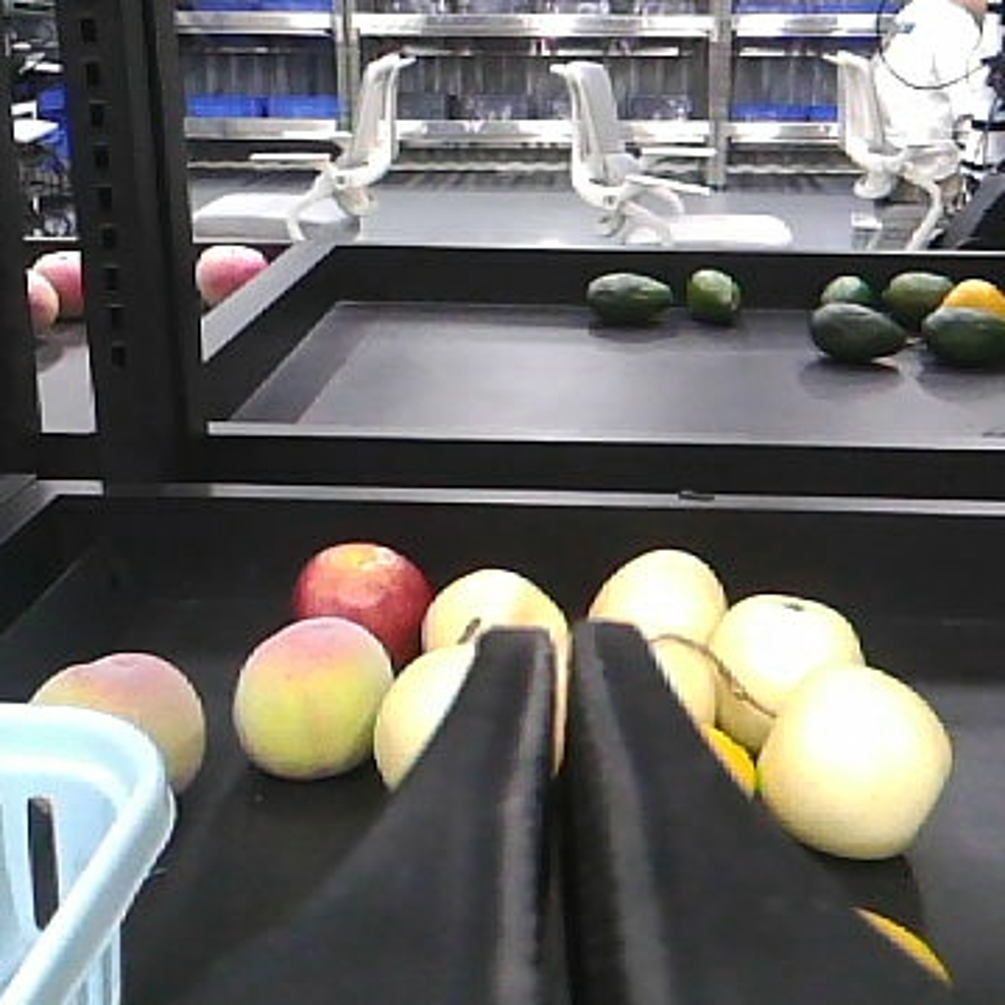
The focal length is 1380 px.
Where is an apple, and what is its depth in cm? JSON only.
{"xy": [140, 688], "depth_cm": 63.2}
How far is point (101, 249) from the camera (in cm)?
84.7
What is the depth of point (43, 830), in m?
0.432
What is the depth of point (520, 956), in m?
0.071
